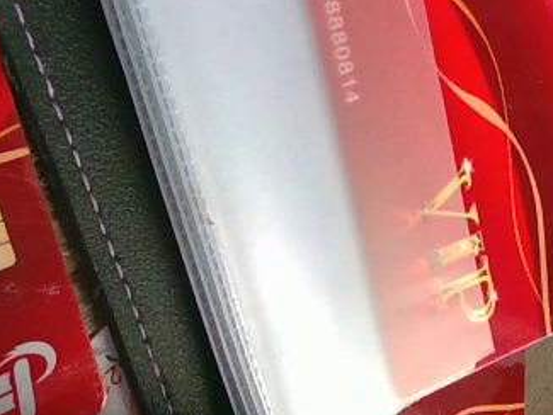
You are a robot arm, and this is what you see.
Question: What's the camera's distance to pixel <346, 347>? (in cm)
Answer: Roughly 10.4 centimeters from the viewpoint.

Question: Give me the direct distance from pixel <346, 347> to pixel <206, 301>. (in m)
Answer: About 0.026 meters.

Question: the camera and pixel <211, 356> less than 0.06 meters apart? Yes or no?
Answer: no

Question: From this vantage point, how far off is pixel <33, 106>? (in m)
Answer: Pixel <33, 106> sits about 0.080 meters away.

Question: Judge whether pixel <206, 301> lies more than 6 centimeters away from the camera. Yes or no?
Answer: yes

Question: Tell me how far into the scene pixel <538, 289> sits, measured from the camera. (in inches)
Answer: It's roughly 5.0 inches from the lens.

